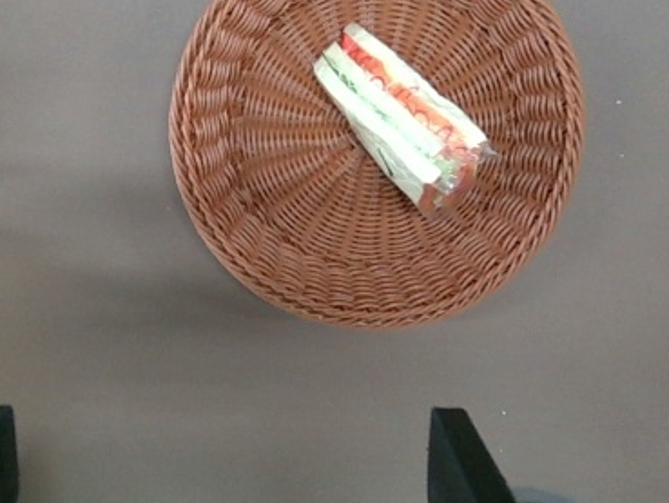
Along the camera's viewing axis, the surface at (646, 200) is 23 in out.
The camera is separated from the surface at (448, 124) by 17 in.
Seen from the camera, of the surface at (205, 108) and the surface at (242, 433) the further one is the surface at (242, 433).
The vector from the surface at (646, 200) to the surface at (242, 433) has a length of 15 in.
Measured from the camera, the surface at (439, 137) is 17 in away.
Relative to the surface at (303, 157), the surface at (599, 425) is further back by 4 in.
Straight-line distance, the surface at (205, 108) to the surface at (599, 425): 17 in.
